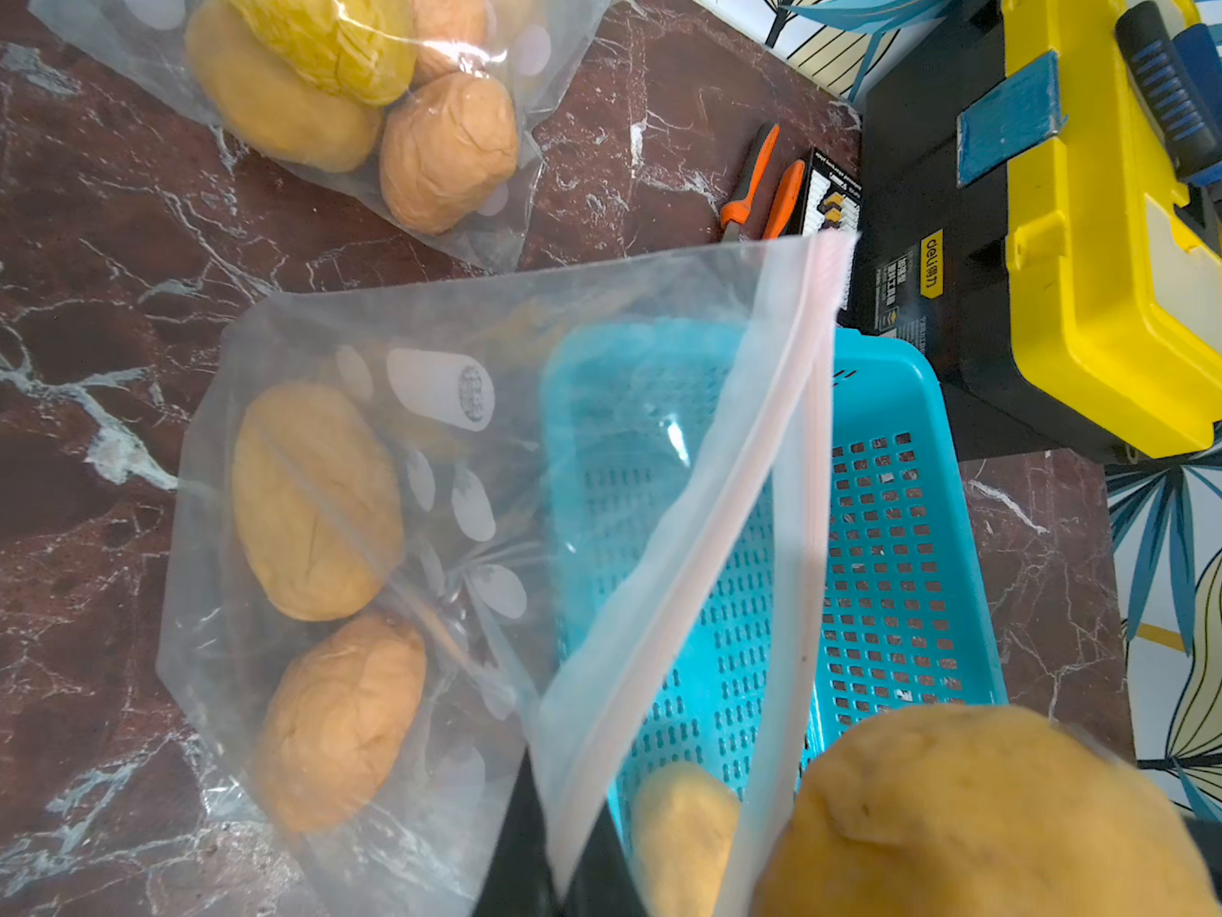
Prompt: For someone being photographed and looking back at this camera, is the tan potato located at column 345, row 704 on their right or left?
Response: right

Prompt: If you read the image row by row starting at the bottom edge, which of the yellow potato located at column 315, row 128 or the tan potato located at column 345, row 704 comes up first?
Response: the tan potato

